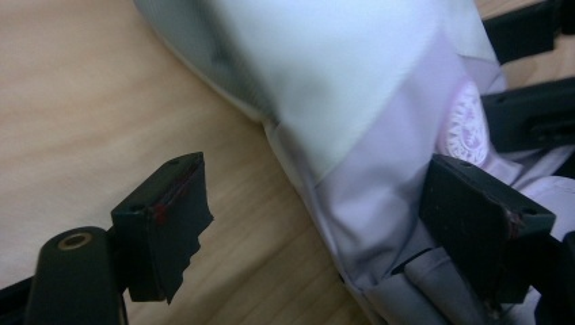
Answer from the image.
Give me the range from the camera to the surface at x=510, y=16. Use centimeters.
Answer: around 14.0cm
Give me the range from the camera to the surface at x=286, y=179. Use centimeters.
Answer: around 13.0cm
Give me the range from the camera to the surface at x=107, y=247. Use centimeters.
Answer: around 6.0cm
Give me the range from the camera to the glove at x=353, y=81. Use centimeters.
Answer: around 7.6cm
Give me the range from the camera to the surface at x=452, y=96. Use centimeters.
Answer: around 9.2cm
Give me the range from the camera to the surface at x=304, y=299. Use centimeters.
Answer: around 11.0cm
